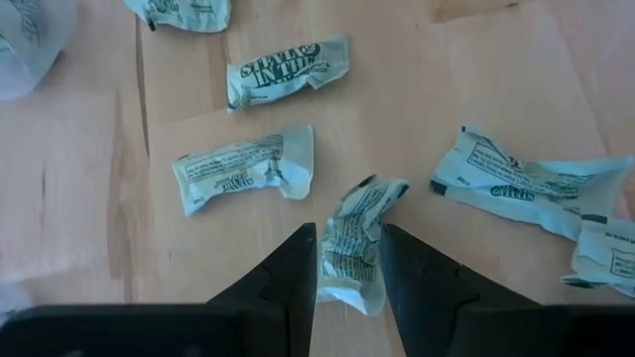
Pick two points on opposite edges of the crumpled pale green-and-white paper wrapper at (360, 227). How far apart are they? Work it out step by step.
True span ≈ 4.5 cm
Endpoints: (345, 302), (372, 175)
Apparent span = √((372 − 345)² + (302 − 175)²) = 130 px
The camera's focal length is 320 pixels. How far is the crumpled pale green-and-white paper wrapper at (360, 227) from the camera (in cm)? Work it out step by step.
Distance from the camera = focal length × true span / apparent span = 320 × 4.5 / 130 = 11.1 cm
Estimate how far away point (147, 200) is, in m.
0.138
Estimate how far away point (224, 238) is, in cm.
12.9
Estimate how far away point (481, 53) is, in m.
0.124
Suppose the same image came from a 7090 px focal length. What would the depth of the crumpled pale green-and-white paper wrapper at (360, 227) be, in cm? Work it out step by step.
Distance from the camera = focal length × true span / apparent span = 7090 × 4.5 / 130 = 245.4 cm
